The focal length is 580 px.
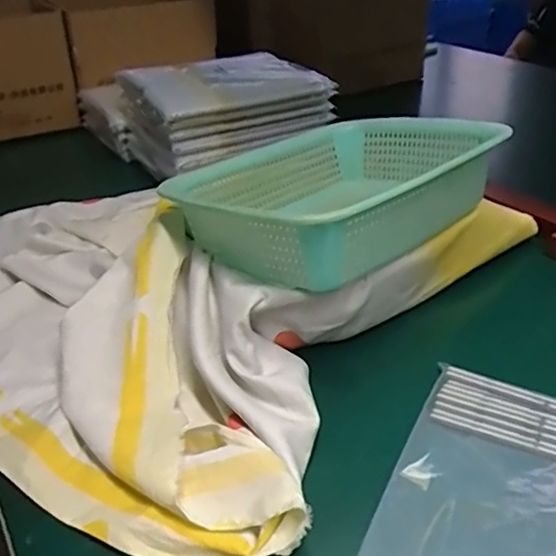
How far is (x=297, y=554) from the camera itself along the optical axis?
34.3cm

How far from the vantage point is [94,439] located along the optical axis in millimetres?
414

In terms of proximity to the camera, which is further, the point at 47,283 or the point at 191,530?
the point at 47,283

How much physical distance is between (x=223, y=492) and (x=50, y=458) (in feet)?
0.442

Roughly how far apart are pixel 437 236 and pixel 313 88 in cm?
34.4

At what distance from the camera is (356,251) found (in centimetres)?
43.9

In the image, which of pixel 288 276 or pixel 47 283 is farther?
pixel 47 283

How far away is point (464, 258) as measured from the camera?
0.572 meters

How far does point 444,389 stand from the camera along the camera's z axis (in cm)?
45.2

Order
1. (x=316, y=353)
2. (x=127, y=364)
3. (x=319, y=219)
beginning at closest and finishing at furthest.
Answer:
(x=319, y=219) < (x=127, y=364) < (x=316, y=353)

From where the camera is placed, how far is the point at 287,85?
0.768 meters

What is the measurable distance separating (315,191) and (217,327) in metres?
0.262

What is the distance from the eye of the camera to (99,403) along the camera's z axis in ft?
1.413

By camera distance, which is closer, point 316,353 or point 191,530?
point 191,530

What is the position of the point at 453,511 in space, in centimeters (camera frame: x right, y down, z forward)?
(11.0, 14.7, 36.5)

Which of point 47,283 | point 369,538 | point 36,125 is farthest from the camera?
point 36,125

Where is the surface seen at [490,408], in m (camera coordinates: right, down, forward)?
(0.160, 0.098, 0.437)

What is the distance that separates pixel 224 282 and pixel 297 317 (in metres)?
0.067

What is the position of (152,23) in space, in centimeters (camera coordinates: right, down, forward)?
(-21.1, -42.6, 97.1)

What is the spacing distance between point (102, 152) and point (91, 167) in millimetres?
33

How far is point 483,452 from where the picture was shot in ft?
1.349

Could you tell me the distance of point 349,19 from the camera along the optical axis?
101.6 cm

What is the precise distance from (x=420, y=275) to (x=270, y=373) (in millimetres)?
174
